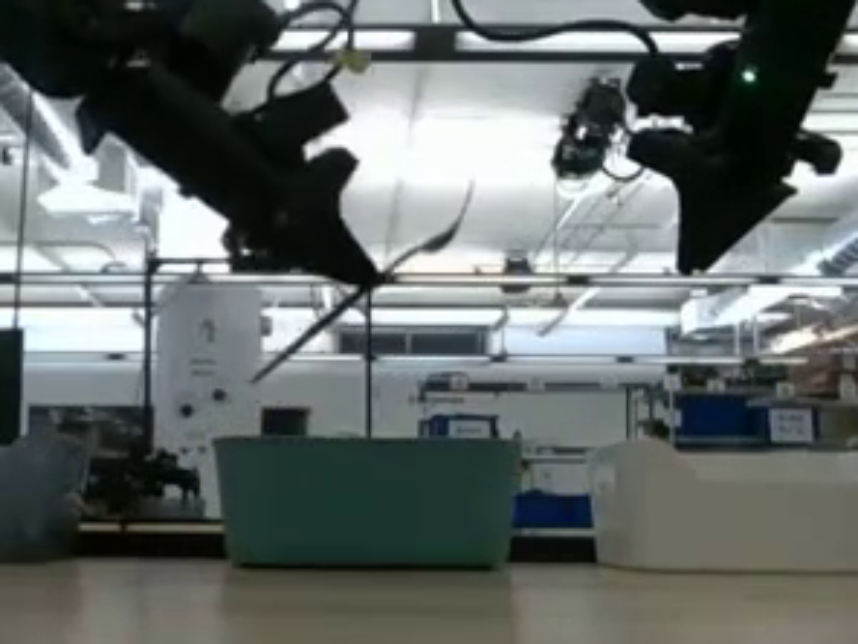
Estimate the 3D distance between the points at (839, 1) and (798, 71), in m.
0.042
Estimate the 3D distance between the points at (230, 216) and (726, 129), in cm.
32.0
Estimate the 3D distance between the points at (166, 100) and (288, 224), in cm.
11.6
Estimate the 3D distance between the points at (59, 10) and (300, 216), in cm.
17.9
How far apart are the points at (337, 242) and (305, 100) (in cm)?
9.3
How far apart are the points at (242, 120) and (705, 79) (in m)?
0.297
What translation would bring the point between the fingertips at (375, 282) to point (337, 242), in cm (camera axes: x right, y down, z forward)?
-2.7, -2.3, -2.8
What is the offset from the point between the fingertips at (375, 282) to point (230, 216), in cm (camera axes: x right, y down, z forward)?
-9.7, -3.7, -4.7
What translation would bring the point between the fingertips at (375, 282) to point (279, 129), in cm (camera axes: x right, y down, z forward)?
-6.4, -9.1, -5.6
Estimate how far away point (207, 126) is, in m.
0.589
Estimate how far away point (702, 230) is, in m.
0.629
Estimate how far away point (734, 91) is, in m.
0.589
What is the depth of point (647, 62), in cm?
61.5
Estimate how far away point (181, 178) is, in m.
0.604
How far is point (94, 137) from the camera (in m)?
0.573
